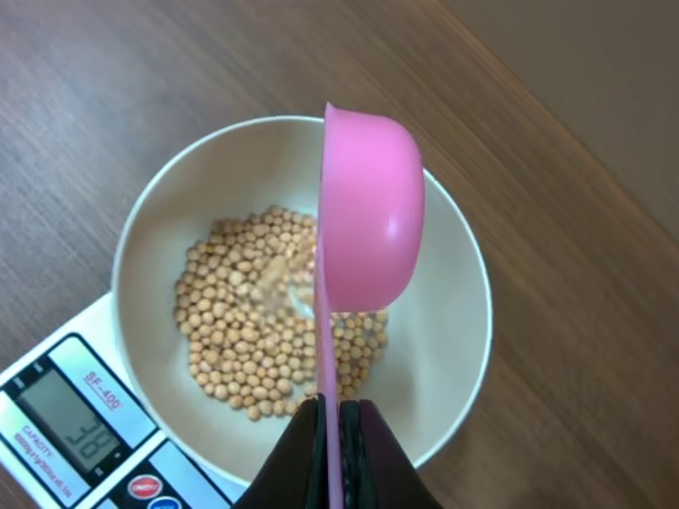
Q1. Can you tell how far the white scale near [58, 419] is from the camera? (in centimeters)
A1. Somewhere near 22.3 cm.

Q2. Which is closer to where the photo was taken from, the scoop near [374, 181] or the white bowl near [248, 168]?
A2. The closer one is the scoop.

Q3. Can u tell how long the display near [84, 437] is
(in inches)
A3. Approximately 2.0 in.

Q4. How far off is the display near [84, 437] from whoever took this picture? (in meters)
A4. It's 0.224 m away.

